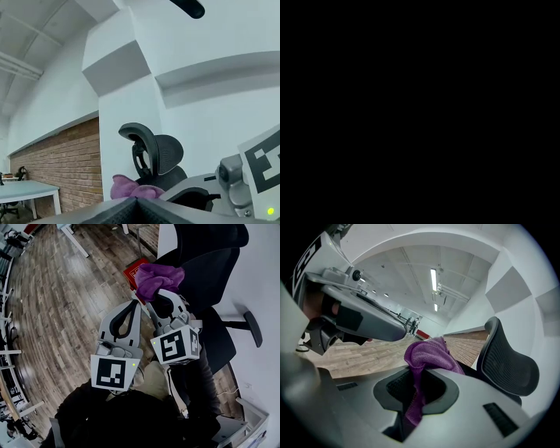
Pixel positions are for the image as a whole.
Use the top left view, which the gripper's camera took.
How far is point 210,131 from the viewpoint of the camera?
605mm

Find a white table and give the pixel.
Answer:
[22, 193]

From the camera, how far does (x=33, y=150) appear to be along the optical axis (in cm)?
159.2

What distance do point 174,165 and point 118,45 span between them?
0.666 meters

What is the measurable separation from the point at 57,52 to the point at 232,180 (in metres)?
2.640

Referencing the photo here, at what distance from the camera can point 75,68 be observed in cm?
124.6

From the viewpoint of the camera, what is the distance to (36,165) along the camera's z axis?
1443 millimetres

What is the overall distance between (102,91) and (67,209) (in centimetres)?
135.4

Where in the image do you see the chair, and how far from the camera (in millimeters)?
(154, 153), 201 millimeters

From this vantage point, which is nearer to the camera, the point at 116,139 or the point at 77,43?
the point at 116,139

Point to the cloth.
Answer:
[136, 189]

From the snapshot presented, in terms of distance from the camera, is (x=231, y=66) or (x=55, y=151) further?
(x=55, y=151)

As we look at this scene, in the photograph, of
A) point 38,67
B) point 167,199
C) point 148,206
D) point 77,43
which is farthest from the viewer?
point 38,67

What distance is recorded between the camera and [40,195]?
2.609 feet

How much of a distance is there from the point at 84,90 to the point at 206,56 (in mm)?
953

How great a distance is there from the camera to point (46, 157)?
1.313 metres

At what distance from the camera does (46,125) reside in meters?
1.241

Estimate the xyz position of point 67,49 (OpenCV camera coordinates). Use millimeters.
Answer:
(-1088, -1024, 1606)

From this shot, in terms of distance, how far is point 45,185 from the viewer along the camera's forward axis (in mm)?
1098

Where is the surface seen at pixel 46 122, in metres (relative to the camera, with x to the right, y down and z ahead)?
(-1.203, 0.087, 1.259)
